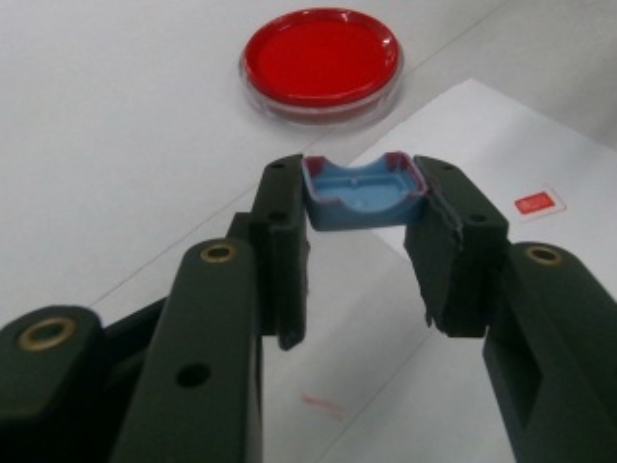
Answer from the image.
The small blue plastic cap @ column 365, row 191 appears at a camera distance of 0.083m.
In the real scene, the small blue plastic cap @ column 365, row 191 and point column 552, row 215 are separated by 0.112m, point to point.
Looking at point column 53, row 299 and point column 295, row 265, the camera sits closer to point column 295, row 265.
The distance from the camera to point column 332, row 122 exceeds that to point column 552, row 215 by 0.034m.
